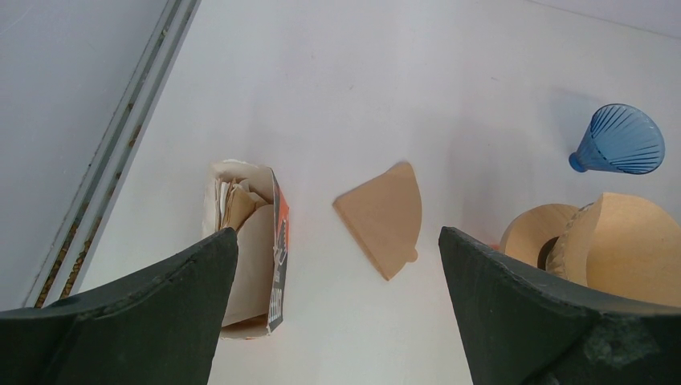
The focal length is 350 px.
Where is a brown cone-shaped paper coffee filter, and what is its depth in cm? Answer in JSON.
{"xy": [379, 208], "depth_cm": 43.2}
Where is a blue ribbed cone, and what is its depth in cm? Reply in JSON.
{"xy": [622, 142], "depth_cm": 44.4}
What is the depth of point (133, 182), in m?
0.406
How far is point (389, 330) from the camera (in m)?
0.391
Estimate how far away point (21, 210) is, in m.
0.363
